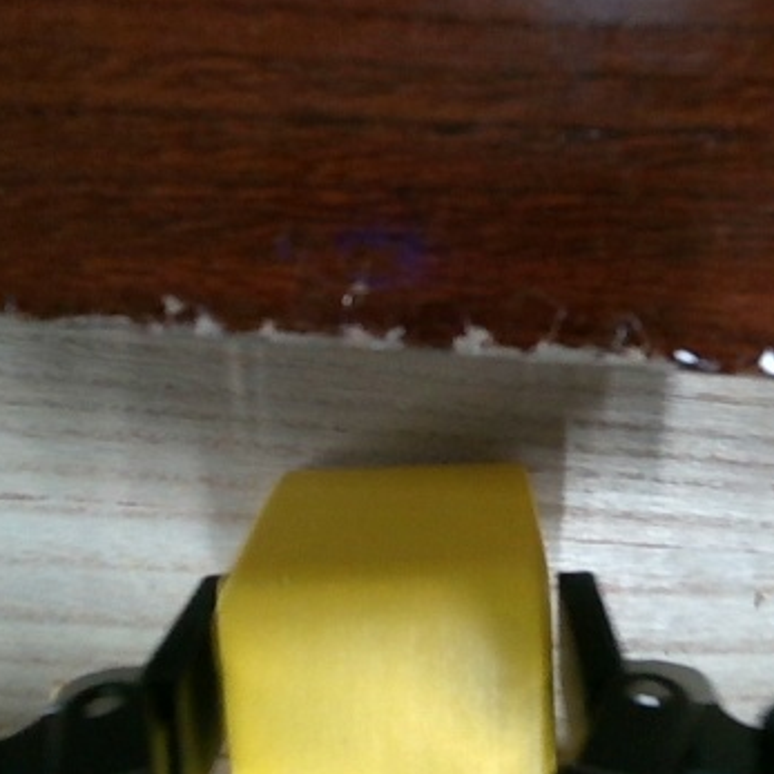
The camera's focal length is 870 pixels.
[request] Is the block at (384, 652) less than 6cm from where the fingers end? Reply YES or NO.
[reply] YES
